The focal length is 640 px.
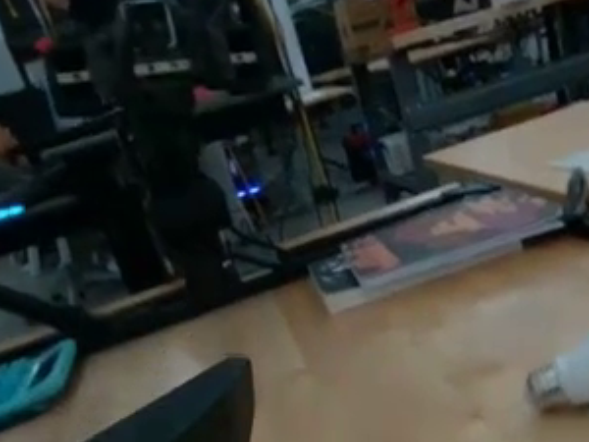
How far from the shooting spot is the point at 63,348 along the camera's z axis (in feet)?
2.310

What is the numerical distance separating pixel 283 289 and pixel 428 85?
199.1 cm

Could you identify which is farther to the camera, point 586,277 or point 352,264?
point 352,264

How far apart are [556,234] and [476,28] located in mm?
1897

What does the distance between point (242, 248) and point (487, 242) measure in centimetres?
30.7

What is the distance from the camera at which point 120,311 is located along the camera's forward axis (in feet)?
2.536

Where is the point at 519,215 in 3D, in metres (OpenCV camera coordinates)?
(0.234, -0.006, 0.650)

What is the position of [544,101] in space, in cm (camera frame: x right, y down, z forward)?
(98.9, -47.2, 248.5)

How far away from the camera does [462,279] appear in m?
0.602

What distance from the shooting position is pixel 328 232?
33.07 inches

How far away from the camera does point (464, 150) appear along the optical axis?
1190mm

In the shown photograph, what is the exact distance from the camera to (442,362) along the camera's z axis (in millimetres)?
469

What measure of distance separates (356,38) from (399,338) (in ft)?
6.472

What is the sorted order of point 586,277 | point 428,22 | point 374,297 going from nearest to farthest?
point 586,277 → point 374,297 → point 428,22

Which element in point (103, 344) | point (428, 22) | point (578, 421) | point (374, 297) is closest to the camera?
point (578, 421)

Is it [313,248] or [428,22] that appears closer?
[313,248]

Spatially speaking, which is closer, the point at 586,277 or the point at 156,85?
the point at 586,277

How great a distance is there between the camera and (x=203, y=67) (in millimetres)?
641

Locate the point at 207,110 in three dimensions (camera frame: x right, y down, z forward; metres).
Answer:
(-0.083, -0.105, 0.647)

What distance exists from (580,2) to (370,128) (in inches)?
37.32

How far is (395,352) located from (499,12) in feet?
6.824

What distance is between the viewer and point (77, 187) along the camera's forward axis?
1.099 m

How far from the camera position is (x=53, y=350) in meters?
0.714
